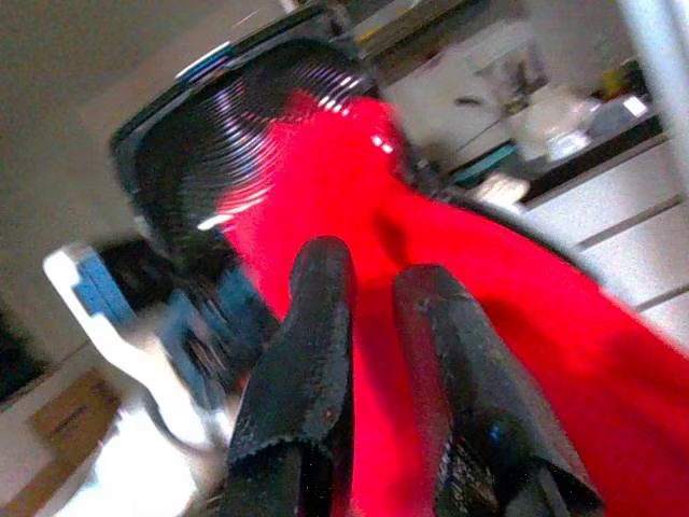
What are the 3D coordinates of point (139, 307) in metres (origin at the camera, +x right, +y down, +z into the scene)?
(-0.102, 0.026, 0.215)

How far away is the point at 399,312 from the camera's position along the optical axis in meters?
0.083

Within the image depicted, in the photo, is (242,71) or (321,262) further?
(242,71)

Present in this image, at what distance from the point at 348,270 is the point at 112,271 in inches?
6.51

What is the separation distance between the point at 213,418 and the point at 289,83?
64.3cm

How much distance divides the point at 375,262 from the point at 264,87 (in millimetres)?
688

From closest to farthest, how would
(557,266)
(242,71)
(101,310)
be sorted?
(557,266) → (101,310) → (242,71)

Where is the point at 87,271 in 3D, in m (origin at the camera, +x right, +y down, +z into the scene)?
(-0.120, 0.008, 0.203)

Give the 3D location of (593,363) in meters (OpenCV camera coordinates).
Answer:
(0.062, 0.027, 0.107)

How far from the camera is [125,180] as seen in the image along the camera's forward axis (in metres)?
0.747

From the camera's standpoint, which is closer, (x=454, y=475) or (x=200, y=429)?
(x=454, y=475)

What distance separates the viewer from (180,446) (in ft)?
0.660

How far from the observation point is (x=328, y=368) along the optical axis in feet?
0.203

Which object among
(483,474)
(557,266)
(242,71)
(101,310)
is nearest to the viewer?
(483,474)

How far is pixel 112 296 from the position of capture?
0.206 meters

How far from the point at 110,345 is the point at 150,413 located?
39 mm

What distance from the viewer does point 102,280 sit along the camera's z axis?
0.205 metres

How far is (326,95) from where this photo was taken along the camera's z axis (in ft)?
2.383

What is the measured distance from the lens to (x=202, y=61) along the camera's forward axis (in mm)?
743

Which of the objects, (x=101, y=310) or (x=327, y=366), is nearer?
(x=327, y=366)

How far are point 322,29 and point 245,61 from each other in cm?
14.3

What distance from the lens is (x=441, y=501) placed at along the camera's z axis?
62 mm

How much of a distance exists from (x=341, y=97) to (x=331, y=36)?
9.4cm
